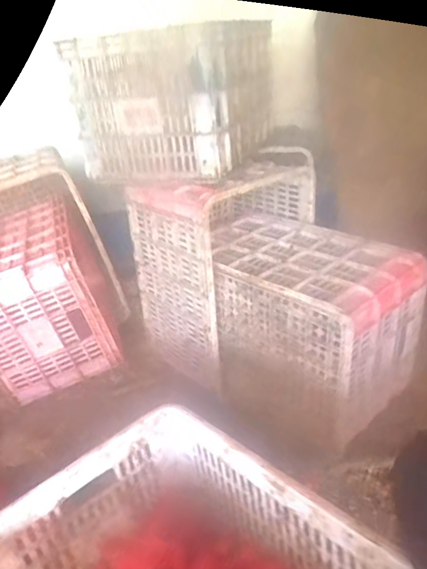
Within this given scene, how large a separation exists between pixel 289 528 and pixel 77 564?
34.2 centimetres

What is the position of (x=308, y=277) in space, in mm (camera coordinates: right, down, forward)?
(195, -13, 929)

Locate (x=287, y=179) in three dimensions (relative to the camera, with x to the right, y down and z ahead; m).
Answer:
(0.191, -0.272, 1.176)

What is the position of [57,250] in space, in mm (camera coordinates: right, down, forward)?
(-368, -80, 1073)

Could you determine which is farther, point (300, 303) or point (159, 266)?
point (159, 266)

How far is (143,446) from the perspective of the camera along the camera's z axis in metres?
0.74

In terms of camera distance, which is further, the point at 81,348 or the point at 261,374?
the point at 81,348

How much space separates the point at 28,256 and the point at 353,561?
94.1 centimetres

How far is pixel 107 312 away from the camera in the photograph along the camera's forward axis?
1639 millimetres

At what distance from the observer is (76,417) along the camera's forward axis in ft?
3.77

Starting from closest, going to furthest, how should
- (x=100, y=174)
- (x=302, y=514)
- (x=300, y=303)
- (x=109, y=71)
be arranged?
(x=302, y=514) → (x=300, y=303) → (x=109, y=71) → (x=100, y=174)

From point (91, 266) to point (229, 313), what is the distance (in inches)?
31.05

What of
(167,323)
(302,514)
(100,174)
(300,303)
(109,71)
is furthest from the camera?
(167,323)

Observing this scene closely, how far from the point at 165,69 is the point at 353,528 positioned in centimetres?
82.9

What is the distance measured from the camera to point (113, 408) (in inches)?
46.29

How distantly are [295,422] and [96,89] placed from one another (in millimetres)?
839

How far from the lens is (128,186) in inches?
42.07

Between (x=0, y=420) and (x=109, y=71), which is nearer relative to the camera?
(x=109, y=71)

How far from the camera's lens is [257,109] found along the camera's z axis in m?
1.14

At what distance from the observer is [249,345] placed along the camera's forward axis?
99.8 cm

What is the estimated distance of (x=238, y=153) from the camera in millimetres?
1059

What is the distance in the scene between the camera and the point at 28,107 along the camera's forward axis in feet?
4.48

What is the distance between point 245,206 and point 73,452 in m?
0.78
